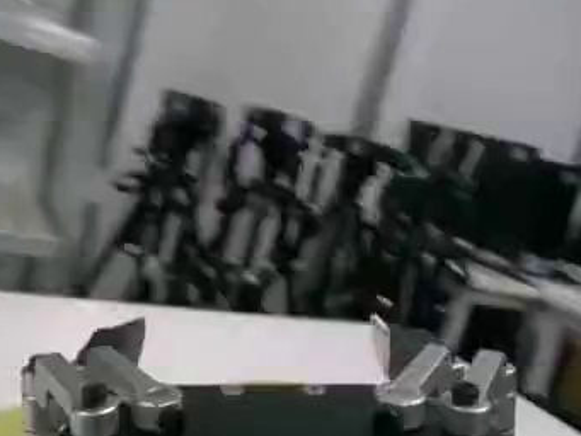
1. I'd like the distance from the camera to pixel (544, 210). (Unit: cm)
191.7 cm
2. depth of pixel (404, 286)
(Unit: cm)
164.5 cm
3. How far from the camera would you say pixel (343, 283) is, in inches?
61.5 in
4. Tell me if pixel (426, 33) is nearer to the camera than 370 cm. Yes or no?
yes
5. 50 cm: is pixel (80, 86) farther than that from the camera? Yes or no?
yes
